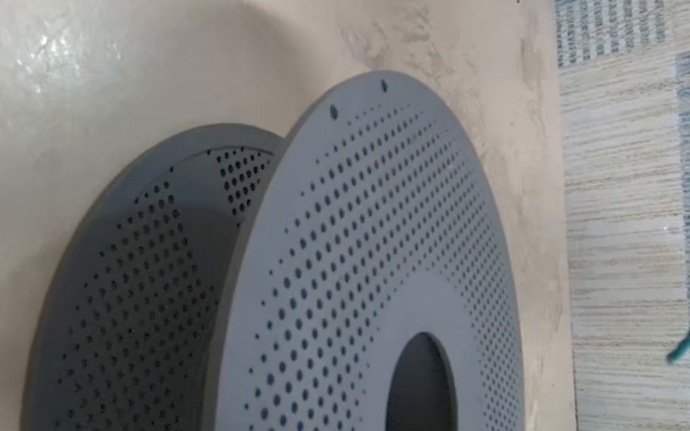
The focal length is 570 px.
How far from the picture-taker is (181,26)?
19.8 cm

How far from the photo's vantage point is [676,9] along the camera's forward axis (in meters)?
0.71

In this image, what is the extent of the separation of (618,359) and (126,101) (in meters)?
0.68

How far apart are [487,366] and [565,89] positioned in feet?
1.96

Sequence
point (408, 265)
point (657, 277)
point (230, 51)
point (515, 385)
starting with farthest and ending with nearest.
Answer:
point (657, 277) > point (515, 385) > point (230, 51) > point (408, 265)

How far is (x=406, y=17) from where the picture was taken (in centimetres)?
36.1

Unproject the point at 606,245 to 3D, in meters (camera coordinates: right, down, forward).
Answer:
(0.289, 0.038, 0.727)

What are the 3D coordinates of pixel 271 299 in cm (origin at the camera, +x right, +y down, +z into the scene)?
(-1.6, 1.6, 11.6)

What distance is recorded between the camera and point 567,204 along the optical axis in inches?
29.60

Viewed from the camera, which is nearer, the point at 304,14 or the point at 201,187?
the point at 201,187

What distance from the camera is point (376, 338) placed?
0.505 feet

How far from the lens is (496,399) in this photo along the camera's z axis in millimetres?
233

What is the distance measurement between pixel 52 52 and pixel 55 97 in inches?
0.46

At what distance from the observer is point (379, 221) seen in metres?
0.16

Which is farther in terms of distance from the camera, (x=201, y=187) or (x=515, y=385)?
(x=515, y=385)

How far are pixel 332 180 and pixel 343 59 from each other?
0.16 m

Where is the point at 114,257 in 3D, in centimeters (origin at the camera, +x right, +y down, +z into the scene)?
(-6.7, 1.1, 15.7)

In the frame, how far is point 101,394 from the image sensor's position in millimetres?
146

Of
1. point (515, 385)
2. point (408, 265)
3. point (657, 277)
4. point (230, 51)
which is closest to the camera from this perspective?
point (408, 265)

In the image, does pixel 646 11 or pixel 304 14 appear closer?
pixel 304 14

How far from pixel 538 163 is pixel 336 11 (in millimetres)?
362

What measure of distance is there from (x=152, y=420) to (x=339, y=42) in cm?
19.4

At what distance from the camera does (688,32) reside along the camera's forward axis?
0.70 metres
